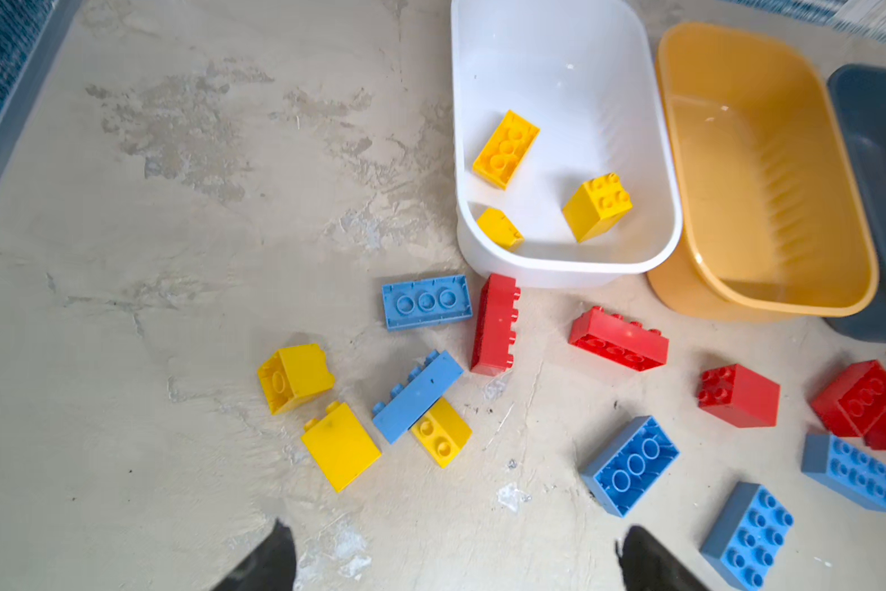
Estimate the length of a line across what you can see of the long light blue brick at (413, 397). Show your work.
Real size ≈ 6.3 cm
Edges: (380, 430), (453, 359)
Apparent size = √((453 - 380)² + (430 - 359)²) = 102 px
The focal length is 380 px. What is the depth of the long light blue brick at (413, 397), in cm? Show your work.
Distance = focal length × real size / apparent size = 380 × 6.3 / 102 = 23.5 cm
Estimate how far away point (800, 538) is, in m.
0.29
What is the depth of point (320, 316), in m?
0.28
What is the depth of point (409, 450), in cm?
26.3
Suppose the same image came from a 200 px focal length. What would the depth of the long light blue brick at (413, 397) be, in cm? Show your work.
Distance = focal length × real size / apparent size = 200 × 6.3 / 102 = 12.4 cm
